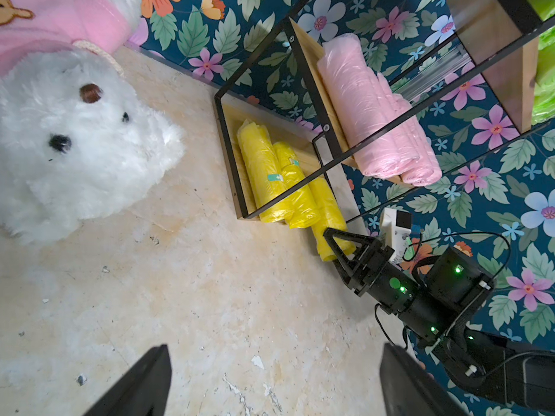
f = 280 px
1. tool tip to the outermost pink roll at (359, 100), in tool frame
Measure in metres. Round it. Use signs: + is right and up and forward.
(0.09, 0.04, 0.26)
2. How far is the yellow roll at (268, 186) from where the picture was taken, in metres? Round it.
0.40
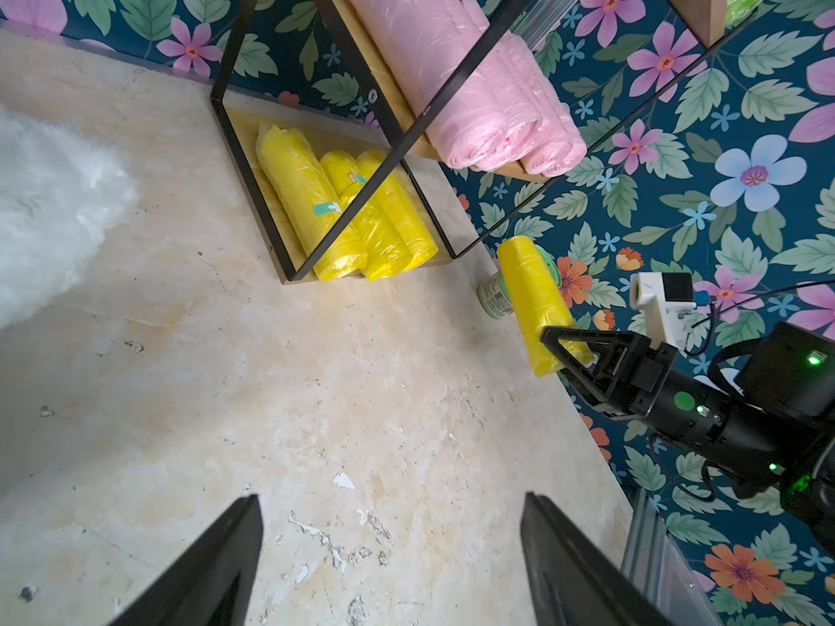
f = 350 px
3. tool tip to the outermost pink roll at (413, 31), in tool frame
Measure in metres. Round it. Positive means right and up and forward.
(0.01, 0.14, 0.21)
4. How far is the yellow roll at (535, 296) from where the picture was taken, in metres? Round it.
0.37
